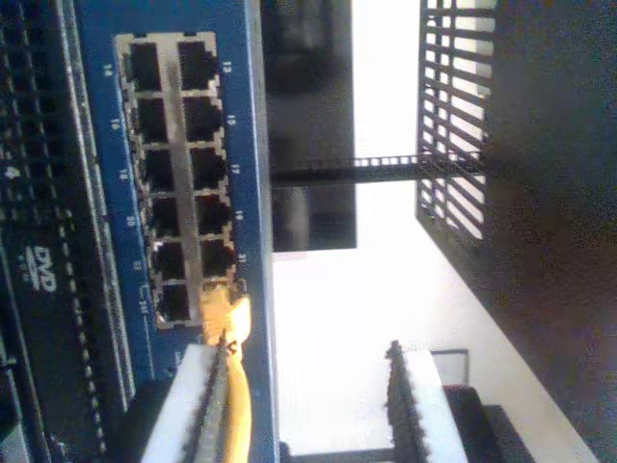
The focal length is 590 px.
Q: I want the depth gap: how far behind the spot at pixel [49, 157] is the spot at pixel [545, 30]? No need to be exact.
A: 16 centimeters
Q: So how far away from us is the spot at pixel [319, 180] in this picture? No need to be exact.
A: 93 centimeters
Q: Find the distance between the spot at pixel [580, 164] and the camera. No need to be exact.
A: 29 centimeters
